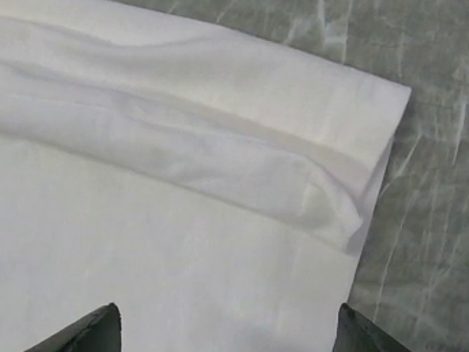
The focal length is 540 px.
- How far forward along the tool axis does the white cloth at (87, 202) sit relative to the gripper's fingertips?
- 2.9 inches
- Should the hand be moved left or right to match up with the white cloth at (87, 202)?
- left
